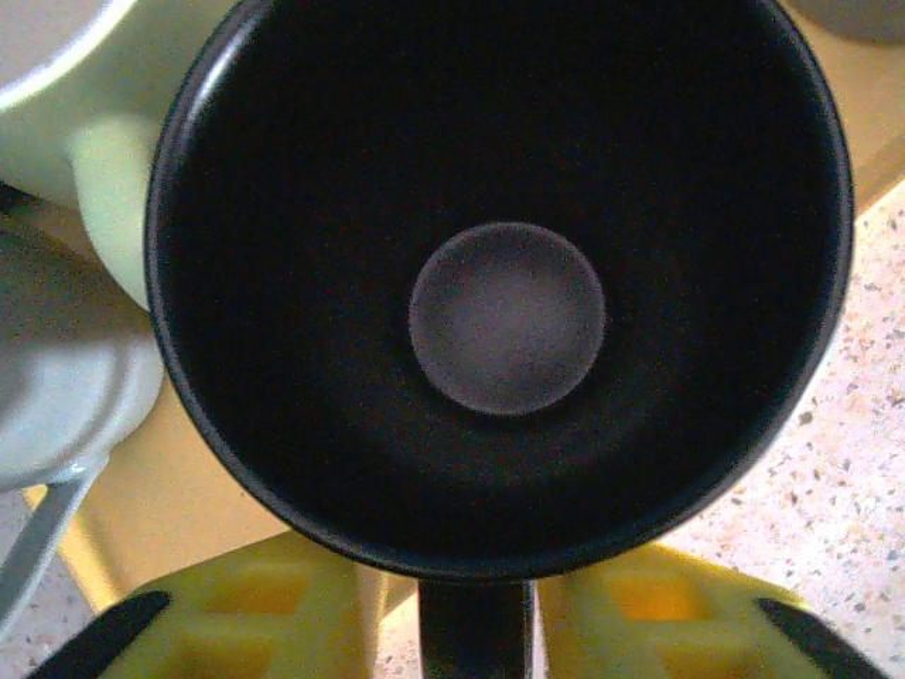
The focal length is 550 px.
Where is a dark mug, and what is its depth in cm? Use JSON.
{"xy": [498, 265], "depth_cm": 13.4}
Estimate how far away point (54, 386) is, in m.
0.125
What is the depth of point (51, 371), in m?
0.123
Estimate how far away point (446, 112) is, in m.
0.100
